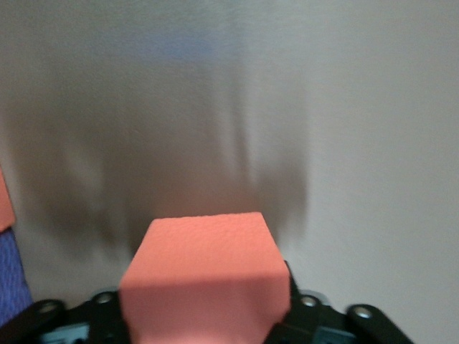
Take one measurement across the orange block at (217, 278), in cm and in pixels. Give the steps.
Physical size ≈ 5.9 cm
Opposite edges: (122, 278), (288, 278)
Size in the image = 288 − 122 = 166 px
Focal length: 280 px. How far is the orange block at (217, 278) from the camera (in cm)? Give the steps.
Depth = focal length × physical size ÷ size in the image = 280 × 5.9 ÷ 166 = 10.0 cm
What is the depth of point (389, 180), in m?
0.15
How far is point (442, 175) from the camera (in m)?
0.16
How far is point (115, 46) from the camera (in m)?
0.12
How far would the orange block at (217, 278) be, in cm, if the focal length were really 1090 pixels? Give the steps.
Depth = focal length × physical size ÷ size in the image = 1090 × 5.9 ÷ 166 = 38.7 cm
